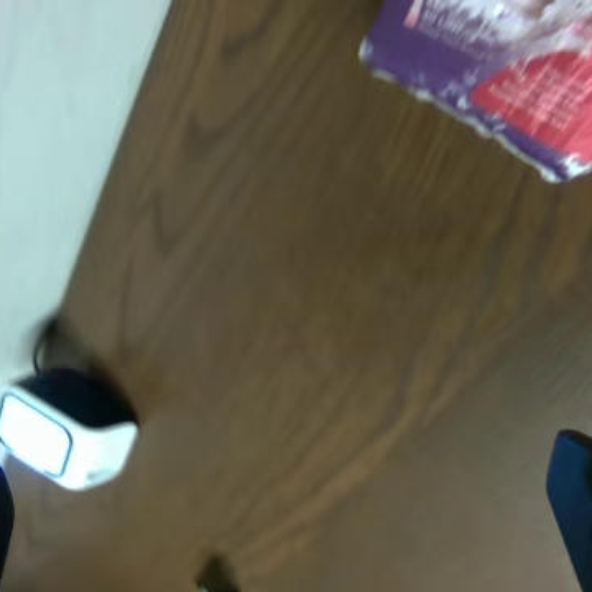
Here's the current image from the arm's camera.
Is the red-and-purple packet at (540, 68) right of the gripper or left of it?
Right.
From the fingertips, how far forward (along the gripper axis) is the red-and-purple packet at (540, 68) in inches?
7.1 inches.
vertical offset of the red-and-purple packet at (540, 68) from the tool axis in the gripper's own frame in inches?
2.5 inches up.
